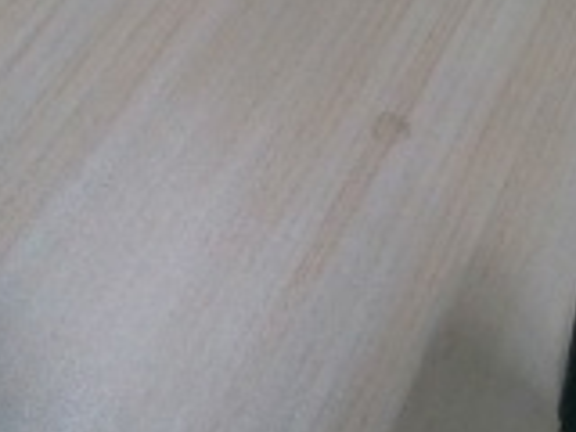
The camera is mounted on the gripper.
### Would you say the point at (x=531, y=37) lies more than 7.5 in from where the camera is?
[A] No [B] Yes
A

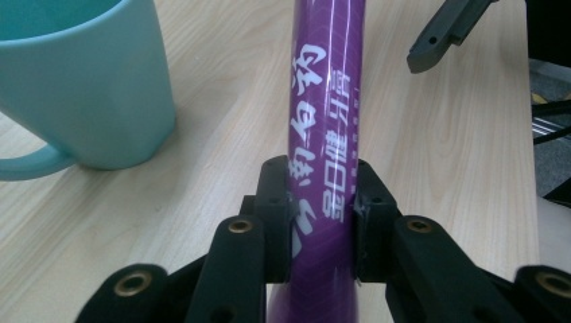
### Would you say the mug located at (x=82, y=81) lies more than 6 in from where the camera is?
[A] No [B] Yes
A

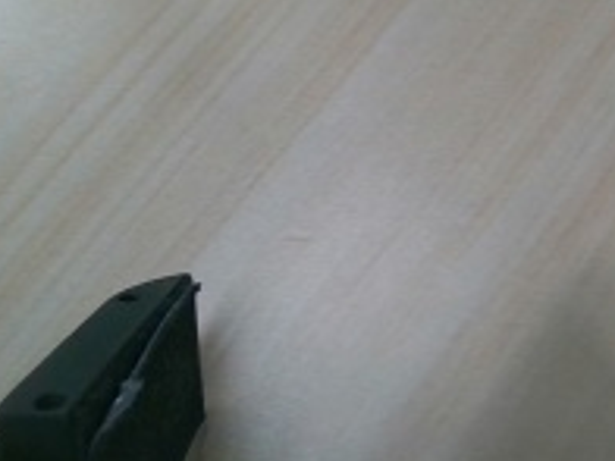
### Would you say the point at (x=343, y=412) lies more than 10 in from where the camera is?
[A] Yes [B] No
B

